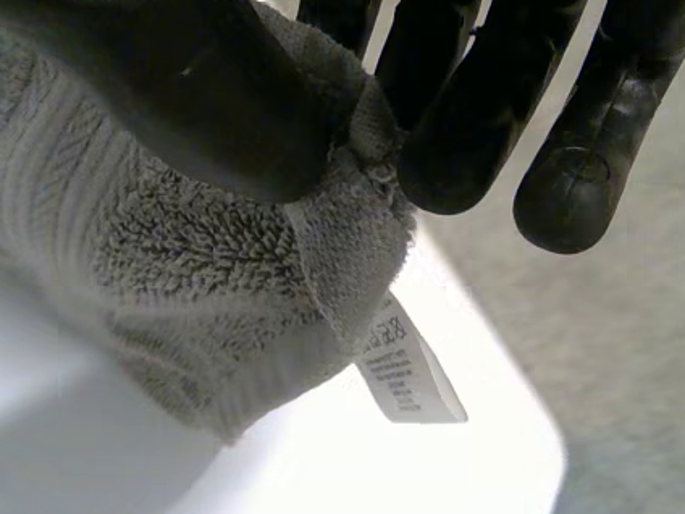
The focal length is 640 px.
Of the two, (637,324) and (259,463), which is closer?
(259,463)

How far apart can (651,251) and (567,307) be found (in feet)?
0.345

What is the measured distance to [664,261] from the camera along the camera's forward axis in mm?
613

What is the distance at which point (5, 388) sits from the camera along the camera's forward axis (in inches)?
12.11

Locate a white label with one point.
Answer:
[407,367]

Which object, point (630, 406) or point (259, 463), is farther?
point (630, 406)

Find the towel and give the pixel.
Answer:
[173, 261]

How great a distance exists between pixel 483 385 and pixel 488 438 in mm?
60

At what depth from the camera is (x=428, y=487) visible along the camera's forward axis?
49.9 centimetres

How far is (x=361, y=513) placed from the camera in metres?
0.433

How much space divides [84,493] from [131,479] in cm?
2.6

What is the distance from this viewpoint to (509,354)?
72.0 cm

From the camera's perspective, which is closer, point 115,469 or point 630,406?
point 115,469

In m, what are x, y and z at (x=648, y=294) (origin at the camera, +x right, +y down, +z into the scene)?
(0.308, 0.038, 0.629)

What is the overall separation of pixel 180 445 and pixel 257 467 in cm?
5.4

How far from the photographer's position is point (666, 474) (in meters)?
0.671

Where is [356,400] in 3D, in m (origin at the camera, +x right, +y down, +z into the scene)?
(0.011, 0.108, 0.484)

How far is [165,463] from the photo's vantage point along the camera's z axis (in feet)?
1.144

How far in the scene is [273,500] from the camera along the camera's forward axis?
0.386 m
